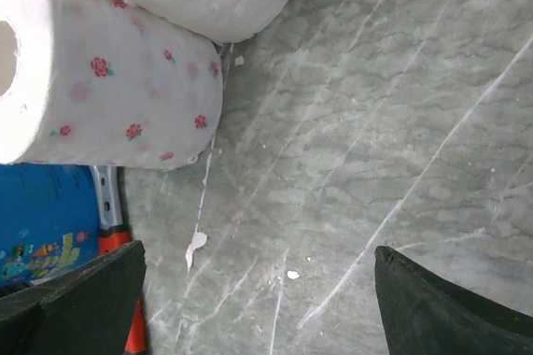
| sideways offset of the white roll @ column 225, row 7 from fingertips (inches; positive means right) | -0.8 |
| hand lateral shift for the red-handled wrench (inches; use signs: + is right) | -4.8 |
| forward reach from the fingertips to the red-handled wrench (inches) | 4.4 |
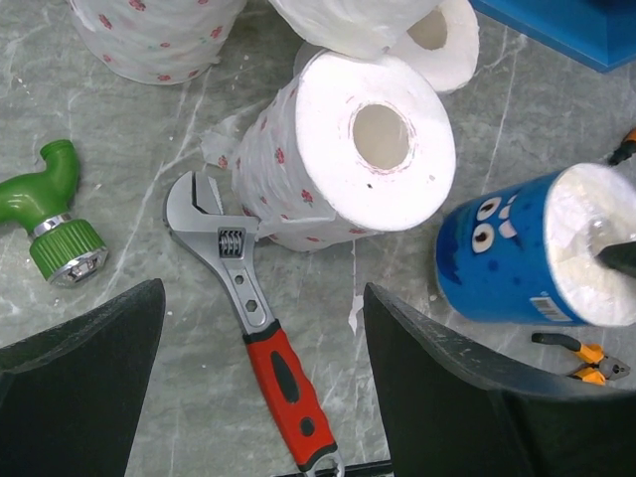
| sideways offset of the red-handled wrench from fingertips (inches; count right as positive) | -1.6 |
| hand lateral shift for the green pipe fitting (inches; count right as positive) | -5.6 |
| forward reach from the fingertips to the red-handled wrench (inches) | 4.5 |
